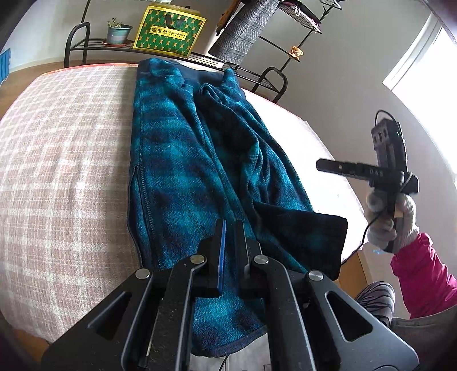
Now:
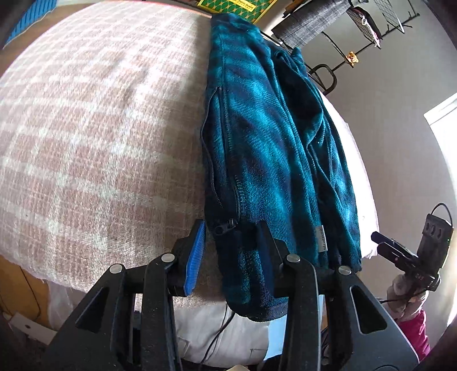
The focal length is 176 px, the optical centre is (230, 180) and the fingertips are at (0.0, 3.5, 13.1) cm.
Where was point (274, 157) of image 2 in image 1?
[197, 221]
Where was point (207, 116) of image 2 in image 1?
[129, 203]
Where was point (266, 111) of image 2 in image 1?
[187, 170]
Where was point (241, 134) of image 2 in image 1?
[158, 214]
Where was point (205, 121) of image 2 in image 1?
[129, 209]
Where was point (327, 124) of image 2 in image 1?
[268, 149]
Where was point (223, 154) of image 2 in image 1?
[147, 237]
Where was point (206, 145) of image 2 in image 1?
[132, 233]
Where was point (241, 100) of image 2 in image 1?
[158, 172]
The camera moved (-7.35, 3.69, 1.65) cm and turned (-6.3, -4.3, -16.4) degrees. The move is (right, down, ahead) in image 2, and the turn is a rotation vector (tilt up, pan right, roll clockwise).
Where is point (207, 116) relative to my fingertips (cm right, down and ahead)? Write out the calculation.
Same point in image 1: (129, 203)
Lens distortion: too large to triangulate
Depth by eye ≈ 15.8 cm
Right of the camera ≈ -2.2 cm
Down from the camera ≈ -6.0 cm
Offset = (right, down, depth) − fingertips = (-2.2, -6.0, 15.8) − (0.0, 3.5, 13.1) = (-2.2, -9.5, 2.7) cm
Between the fingers? no
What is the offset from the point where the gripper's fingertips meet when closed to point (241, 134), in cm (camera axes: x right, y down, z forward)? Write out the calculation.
Same point in image 1: (158, 214)
Lens distortion: too large to triangulate
Depth by eye ≈ 15.6 cm
Right of the camera = (x − centre x) × depth ÷ focal length = (241 − 230) × 15.6 ÷ 176 = 1.0 cm
Down from the camera = (y − centre y) × depth ÷ focal length = (134 − 180) × 15.6 ÷ 176 = -4.1 cm
Offset = (right, down, depth) − fingertips = (1.0, -4.1, 15.6) − (0.0, 3.5, 13.1) = (1.0, -7.6, 2.5) cm
Between the fingers? no
